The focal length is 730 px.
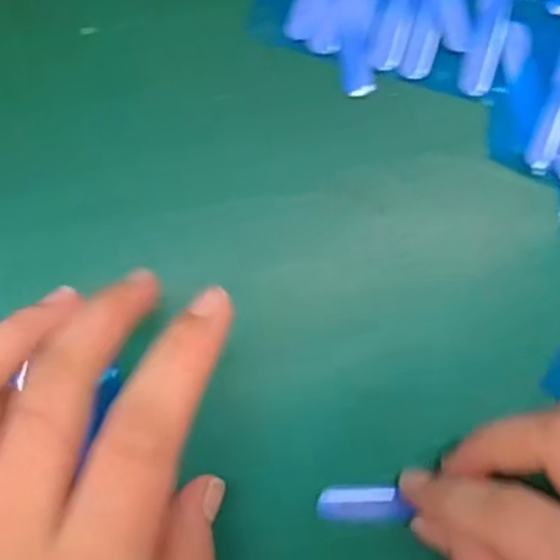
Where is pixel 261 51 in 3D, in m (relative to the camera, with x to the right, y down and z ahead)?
(-0.008, -0.087, 0.274)

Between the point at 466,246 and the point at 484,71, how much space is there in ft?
0.226

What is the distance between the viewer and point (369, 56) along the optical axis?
0.278 m

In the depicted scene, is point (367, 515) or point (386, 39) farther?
point (386, 39)

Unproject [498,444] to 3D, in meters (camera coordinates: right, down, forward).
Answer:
(0.066, 0.050, 0.229)

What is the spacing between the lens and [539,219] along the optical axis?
27.2 centimetres

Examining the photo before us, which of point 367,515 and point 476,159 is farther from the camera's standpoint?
point 476,159

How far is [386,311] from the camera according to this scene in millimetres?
263

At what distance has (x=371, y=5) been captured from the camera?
0.281 m

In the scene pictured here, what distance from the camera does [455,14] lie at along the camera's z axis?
0.284 metres

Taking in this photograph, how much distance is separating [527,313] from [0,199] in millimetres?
196

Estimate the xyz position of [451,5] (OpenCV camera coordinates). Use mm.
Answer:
(65, -106, 284)

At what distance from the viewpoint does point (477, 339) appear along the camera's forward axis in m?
0.262

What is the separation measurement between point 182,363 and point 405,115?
0.148m

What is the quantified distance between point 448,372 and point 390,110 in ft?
0.325

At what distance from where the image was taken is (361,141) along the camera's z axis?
276 millimetres

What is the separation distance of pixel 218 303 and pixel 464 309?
11.0 cm

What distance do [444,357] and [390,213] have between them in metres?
0.055

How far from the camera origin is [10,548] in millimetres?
164

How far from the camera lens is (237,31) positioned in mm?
274
